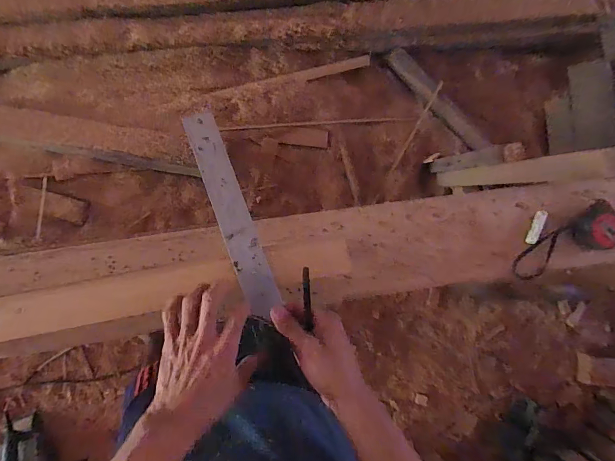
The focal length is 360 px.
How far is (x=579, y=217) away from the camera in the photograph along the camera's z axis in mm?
630

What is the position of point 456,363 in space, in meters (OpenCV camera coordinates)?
(0.553, 0.497, 1.444)

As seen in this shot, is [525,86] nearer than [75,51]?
No

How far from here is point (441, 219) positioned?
2.018 feet

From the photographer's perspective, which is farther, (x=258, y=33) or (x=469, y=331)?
(x=469, y=331)

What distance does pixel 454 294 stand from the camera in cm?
146.3

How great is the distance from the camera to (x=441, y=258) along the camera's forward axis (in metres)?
0.61

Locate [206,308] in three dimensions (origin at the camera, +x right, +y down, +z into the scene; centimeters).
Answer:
(-10.7, 8.0, 36.7)

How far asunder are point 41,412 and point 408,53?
5.914 ft

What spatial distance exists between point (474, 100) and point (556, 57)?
0.31 meters

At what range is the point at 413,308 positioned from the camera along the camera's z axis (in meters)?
1.44

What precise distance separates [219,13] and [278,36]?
204 mm

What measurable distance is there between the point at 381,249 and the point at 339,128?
82.8cm

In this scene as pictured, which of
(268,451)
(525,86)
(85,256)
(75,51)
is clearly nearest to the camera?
(268,451)

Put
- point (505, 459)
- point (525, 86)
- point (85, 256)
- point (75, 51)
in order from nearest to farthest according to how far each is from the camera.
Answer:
point (85, 256)
point (75, 51)
point (505, 459)
point (525, 86)

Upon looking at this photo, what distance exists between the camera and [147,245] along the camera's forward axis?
520 millimetres

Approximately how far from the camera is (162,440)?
32.3 centimetres

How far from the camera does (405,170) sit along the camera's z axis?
4.542ft

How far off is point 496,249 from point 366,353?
0.86 metres

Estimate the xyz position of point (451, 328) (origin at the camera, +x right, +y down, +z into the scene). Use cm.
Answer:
(54.4, 37.1, 145.9)

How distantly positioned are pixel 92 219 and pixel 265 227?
0.83 metres

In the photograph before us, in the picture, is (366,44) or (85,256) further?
(366,44)

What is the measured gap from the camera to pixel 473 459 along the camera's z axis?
134.5cm
